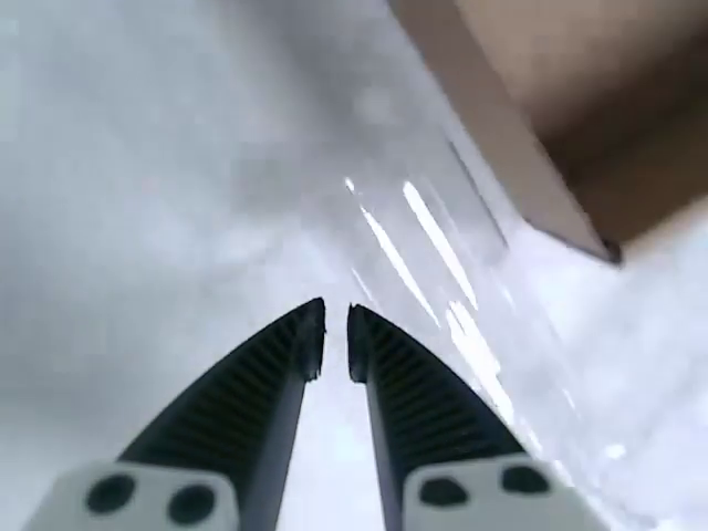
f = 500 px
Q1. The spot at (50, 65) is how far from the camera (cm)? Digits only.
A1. 15.3

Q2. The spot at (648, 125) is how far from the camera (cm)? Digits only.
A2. 16.7

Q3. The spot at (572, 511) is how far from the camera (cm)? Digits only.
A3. 7.2

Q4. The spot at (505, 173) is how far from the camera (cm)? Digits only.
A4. 16.0

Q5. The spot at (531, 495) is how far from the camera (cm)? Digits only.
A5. 7.5

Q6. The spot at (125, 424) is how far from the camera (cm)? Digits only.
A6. 18.0

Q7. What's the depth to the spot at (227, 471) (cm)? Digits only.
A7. 8.2

